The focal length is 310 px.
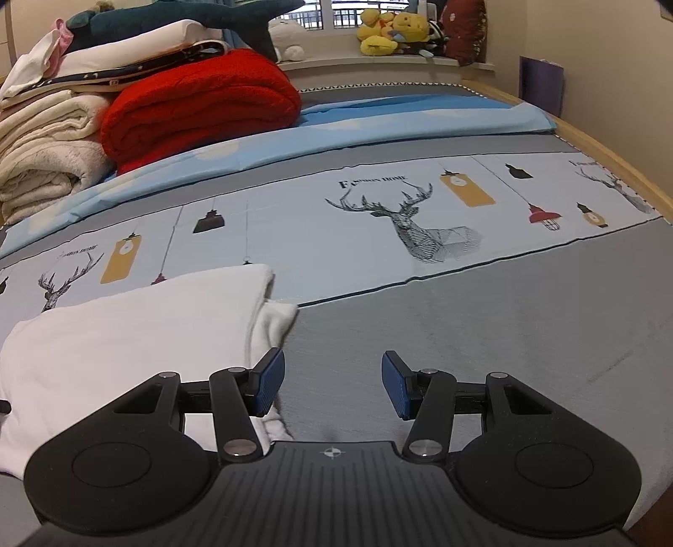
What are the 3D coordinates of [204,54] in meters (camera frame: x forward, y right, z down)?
(0.656, -0.367, -0.640)

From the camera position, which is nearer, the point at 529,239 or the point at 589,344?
the point at 589,344

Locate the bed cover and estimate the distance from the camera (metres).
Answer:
(483,319), 0.310 metres

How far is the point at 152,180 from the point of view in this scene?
62.8 cm

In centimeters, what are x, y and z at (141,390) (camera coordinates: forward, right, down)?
(7.5, -5.6, 3.2)

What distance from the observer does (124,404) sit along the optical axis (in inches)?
2.60

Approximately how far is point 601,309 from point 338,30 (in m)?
2.07

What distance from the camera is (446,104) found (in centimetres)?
87.6

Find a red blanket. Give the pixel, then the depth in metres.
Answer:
(197, 105), 0.654 metres

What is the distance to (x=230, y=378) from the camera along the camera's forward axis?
0.09 m

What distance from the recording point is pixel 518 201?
466 millimetres

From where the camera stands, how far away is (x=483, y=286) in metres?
0.34

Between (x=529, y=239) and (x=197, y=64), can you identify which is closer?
(x=529, y=239)

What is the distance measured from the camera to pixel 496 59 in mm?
1056

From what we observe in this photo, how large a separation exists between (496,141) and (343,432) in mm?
761

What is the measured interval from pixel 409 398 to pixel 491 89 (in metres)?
1.40

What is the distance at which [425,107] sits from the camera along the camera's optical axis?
86.0 centimetres

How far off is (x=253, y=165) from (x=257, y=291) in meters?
0.39

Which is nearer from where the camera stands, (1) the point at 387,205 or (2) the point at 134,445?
(2) the point at 134,445
